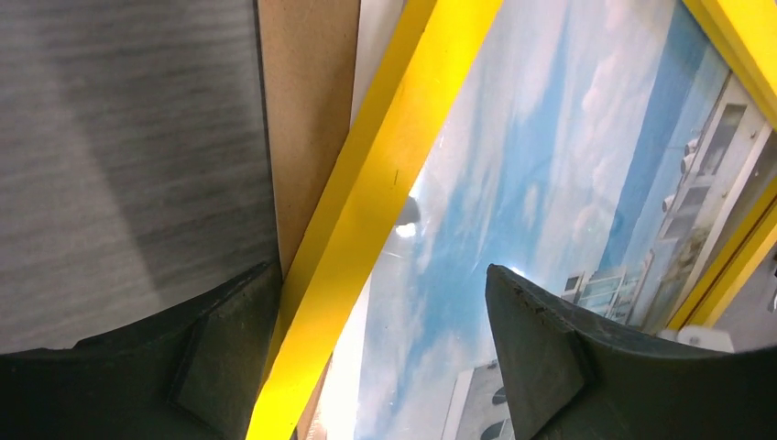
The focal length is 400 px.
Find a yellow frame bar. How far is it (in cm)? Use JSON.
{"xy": [443, 27], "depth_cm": 11.3}
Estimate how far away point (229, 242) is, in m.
0.135
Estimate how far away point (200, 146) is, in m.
0.118
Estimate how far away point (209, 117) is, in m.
0.116
